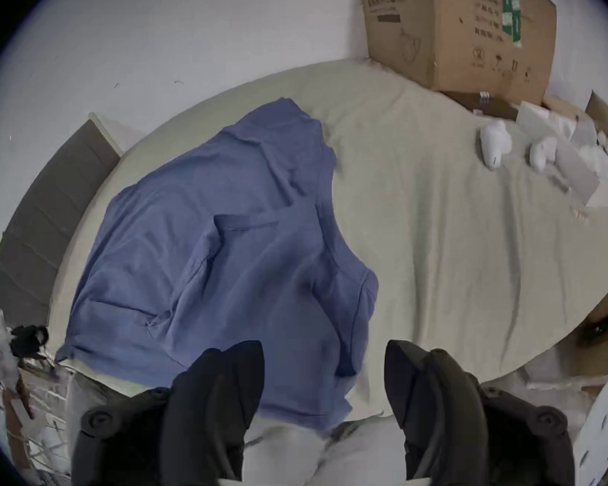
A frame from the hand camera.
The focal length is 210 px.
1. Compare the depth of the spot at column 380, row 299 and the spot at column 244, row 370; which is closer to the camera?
The spot at column 244, row 370
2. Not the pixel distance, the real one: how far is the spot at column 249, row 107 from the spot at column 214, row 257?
About 0.502 m
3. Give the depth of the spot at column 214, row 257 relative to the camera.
About 0.237 m
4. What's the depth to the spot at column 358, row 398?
About 0.139 m
